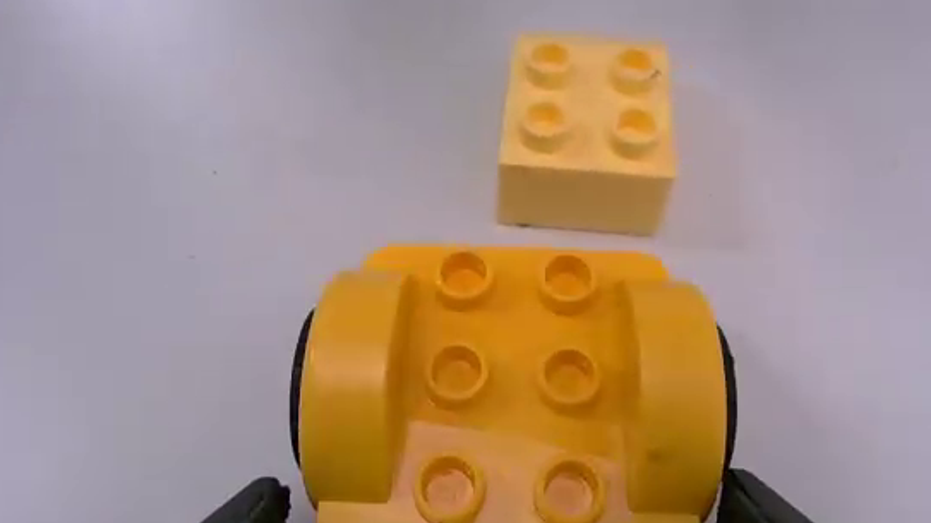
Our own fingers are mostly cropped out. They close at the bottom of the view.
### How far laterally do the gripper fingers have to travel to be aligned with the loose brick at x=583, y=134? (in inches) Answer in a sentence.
The left-right offset of the loose brick at x=583, y=134 with respect to the end effector is 0.6 inches to the right.

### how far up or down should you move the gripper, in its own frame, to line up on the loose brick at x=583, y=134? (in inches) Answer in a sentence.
Aligning the fingers with the loose brick at x=583, y=134, as seen in the wrist camera, takes a vertical move of 1.6 inches up.

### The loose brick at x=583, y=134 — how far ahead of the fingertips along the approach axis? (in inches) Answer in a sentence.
Only counting the approach direction, the loose brick at x=583, y=134 is forward of the fingertip plane by 2.1 inches.

